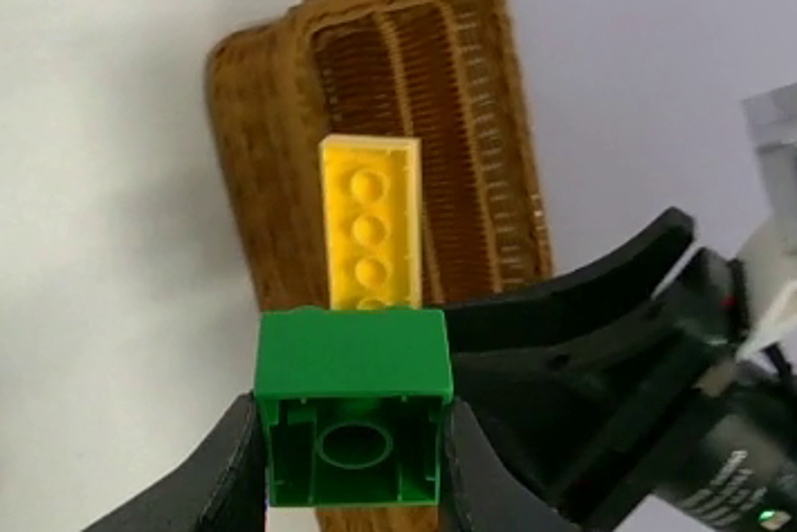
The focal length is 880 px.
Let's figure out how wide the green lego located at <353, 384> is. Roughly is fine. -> ~3 cm
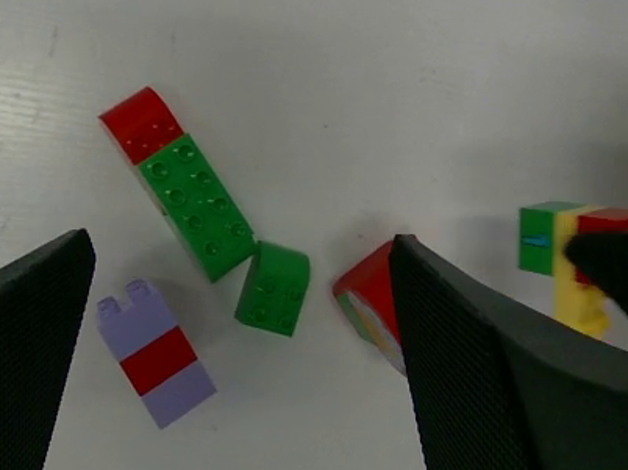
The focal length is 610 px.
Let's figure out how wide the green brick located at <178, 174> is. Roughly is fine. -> ~3 cm
